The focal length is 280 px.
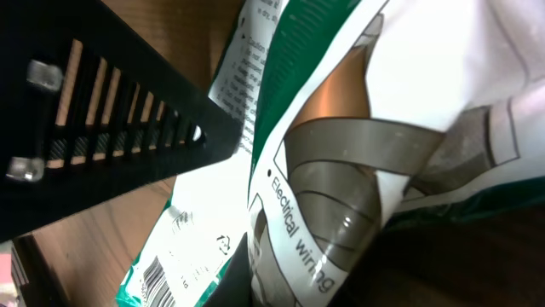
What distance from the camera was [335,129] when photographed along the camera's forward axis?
58 millimetres

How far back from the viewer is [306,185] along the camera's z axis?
61 mm

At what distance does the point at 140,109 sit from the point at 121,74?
0.035ft

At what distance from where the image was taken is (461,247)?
0.071 metres

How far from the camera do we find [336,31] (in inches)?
2.42

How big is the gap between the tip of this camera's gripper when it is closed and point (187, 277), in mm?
74

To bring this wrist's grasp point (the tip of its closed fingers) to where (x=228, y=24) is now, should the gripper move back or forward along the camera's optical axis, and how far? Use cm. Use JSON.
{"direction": "forward", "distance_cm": 2.5}

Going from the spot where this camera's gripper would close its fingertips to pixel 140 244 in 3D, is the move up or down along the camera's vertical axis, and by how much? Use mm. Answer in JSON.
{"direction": "down", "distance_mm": 26}

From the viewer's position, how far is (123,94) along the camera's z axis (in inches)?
2.88

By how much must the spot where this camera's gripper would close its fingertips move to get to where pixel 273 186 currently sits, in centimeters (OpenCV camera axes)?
(0.1, -2.6, -2.5)

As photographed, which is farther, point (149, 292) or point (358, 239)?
point (149, 292)

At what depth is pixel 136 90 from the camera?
74 millimetres

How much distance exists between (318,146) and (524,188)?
4.8 centimetres

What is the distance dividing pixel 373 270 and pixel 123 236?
0.588ft

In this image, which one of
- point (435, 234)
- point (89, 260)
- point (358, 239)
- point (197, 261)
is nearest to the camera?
point (358, 239)

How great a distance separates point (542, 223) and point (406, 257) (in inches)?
1.25

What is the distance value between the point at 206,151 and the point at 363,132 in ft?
0.200

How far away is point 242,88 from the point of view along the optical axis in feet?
0.376

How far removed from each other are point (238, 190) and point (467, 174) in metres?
0.083

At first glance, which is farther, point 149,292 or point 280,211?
point 149,292

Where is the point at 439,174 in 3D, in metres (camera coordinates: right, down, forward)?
(0.043, 0.006, 0.070)

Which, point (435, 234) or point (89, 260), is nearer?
point (435, 234)

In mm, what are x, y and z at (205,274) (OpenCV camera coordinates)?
(-32, 61, 137)

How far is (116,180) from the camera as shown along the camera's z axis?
7.7 cm

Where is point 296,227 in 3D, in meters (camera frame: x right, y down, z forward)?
(0.006, 0.017, 0.062)

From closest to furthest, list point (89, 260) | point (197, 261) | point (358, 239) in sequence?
point (358, 239)
point (197, 261)
point (89, 260)

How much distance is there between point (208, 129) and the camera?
0.096 metres
